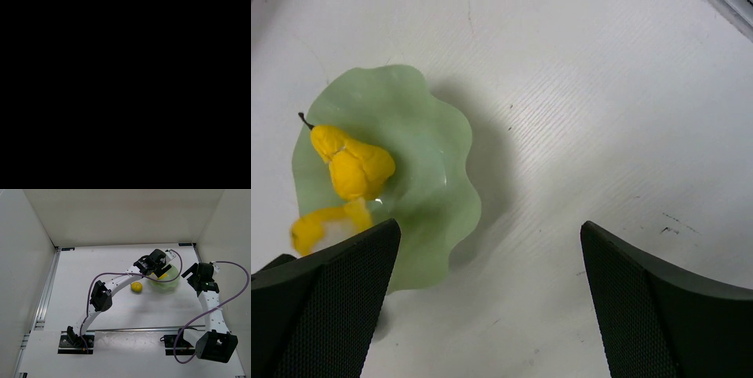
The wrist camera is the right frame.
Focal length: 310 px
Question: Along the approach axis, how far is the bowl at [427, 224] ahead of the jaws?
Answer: 11.0cm

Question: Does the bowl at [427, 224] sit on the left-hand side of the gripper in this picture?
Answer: yep

